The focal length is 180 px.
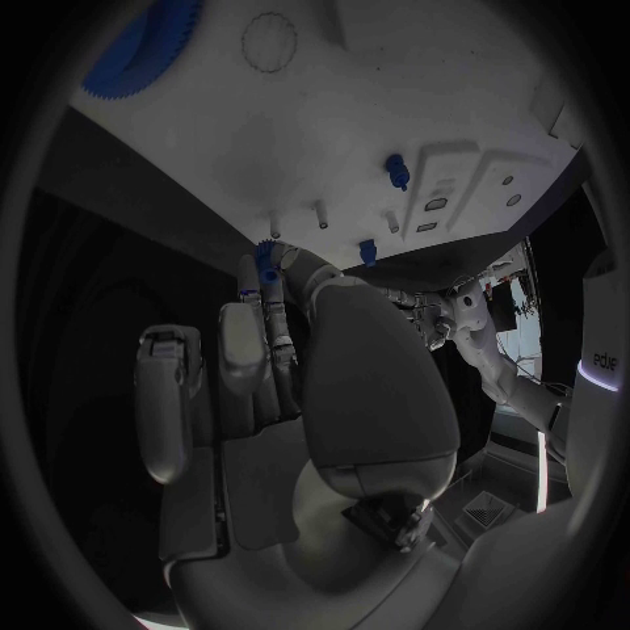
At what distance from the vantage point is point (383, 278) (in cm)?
35.7

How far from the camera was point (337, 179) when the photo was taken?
116 mm

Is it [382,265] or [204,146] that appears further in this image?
[382,265]

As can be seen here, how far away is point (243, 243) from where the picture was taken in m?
0.17

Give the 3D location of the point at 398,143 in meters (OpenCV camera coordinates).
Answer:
(0.058, -0.092, 0.088)

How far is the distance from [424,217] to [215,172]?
19.0cm

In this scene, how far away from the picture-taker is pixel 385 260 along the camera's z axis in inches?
10.51

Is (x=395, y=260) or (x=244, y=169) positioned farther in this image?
(x=395, y=260)

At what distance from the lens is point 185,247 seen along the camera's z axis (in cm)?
14.9

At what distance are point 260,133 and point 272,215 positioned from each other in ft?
0.22

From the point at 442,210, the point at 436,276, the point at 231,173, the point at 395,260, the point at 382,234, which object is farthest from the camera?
the point at 436,276

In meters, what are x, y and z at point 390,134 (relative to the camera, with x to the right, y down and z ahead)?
(0.050, -0.092, 0.083)

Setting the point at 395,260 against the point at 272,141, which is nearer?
the point at 272,141

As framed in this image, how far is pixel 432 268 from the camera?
327mm

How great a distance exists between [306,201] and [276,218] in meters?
0.03

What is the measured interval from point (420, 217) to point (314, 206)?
0.11 metres

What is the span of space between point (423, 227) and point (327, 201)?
0.12 m

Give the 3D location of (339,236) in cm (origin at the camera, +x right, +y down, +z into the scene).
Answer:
(3.2, -7.0, 19.0)

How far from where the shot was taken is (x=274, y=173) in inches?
4.07

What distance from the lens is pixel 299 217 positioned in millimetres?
150

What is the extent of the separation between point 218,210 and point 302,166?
0.07 metres

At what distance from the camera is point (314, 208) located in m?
0.14

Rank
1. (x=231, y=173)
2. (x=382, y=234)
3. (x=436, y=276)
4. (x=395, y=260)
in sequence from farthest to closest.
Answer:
(x=436, y=276) > (x=395, y=260) > (x=382, y=234) > (x=231, y=173)
